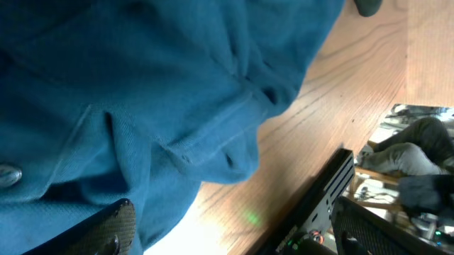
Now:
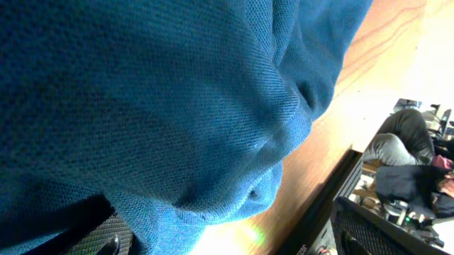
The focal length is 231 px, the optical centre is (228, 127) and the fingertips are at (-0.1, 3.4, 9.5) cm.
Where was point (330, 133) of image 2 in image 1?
[316, 132]
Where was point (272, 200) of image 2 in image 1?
[251, 172]
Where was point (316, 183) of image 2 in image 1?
[307, 176]
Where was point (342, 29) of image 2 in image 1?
[305, 48]
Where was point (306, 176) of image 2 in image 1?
[294, 167]
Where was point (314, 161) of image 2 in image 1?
[301, 156]
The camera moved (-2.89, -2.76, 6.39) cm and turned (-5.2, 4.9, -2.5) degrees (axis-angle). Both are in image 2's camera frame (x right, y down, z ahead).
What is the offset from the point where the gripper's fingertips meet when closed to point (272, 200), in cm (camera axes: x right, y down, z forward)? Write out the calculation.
Same point in image 1: (251, 172)
Lens distortion: small
Corrected for the turn = (251, 172) rotated by (5.2, -4.9, 2.5) degrees = (229, 151)
Disparity in y = 151 - 200 = -49 px
Pixels from centre = 151 - 127 = 24 px
Depth = (focal length · move down - pixels from centre · move ahead) / disparity = (231 · (-2.76) - 24 · 6.39) / (-49) = (-637.56 - 153.36) / (-49) = -790.92 / (-49) = 16.1 cm
Right of the camera = (x - centre x) · depth / focal length = (272 - 228) · 16.1 / 231 = 3.1 cm
Down from the camera = (y - centre y) · depth / focal length = (200 - 127) · 16.1 / 231 = 5.1 cm
Offset = (right, down, depth) - fingertips = (3.1, 5.1, 16.1) - (-0.1, 3.4, 9.5) = (3.2, 1.7, 6.6) cm
Between the fingers? no
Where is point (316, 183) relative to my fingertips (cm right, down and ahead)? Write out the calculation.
Same point in image 1: (307, 176)
Lens distortion: small
Corrected for the turn = (307, 176) rotated by (5.2, -4.9, 2.5) degrees = (283, 156)
Disparity in x = 283 - 316 = -33 px
Pixels from centre = 283 - 228 = 55 px
Depth = (focal length · move right - pixels from centre · move ahead) / disparity = (231 · (-2.89) - 55 · 6.39) / (-33) = (-667.59 - 351.45) / (-33) = -1019.04 / (-33) = 30.9 cm
Right of the camera = (x - centre x) · depth / focal length = (316 - 228) · 30.9 / 231 = 11.8 cm
Down from the camera = (y - centre y) · depth / focal length = (183 - 127) · 30.9 / 231 = 7.5 cm
Offset = (right, down, depth) - fingertips = (11.8, 7.5, 30.9) - (-0.1, 3.4, 9.5) = (11.9, 4.1, 21.4) cm
Between the fingers? no
